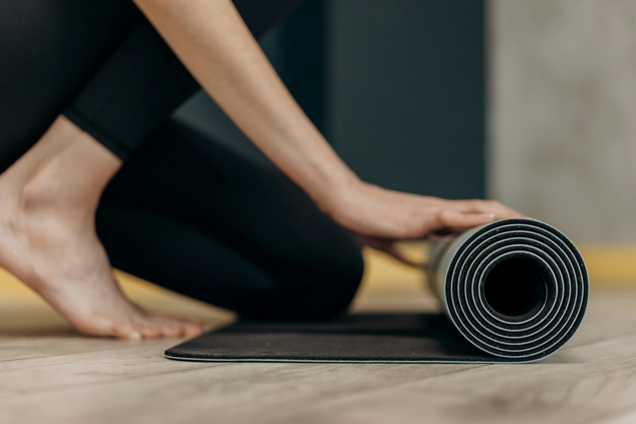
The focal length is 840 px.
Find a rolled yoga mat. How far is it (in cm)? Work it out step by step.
Position in the image: (474, 295)
Edge pixels: (168, 355), (585, 276)
Apparent size = sqrt((585 - 168)^2 + (355 - 276)^2) = 424 px
Real size: about 36.0 cm
Depth = focal length * real size / apparent size = 840 * 36.0 / 424 = 71.3 cm
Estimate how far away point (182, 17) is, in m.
0.759
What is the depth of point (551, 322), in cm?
70.2
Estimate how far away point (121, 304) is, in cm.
88.5
